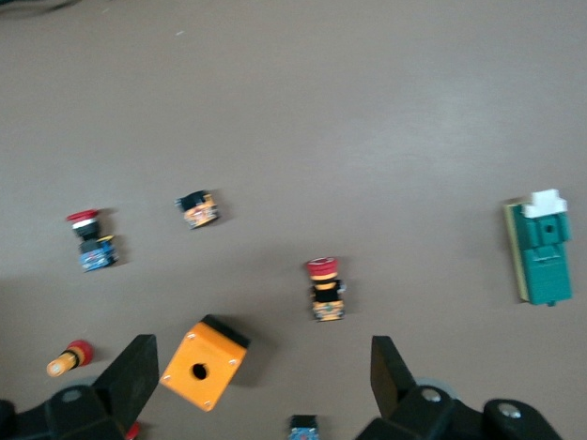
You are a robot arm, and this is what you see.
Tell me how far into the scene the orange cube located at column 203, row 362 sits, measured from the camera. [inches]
~17.1 in
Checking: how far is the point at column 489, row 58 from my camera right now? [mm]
~425 mm
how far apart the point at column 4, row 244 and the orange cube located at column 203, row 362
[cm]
~34.6 cm
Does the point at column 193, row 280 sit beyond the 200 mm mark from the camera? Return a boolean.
true
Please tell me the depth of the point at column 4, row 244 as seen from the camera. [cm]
~51.8 cm
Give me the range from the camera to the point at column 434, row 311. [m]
~0.458 m
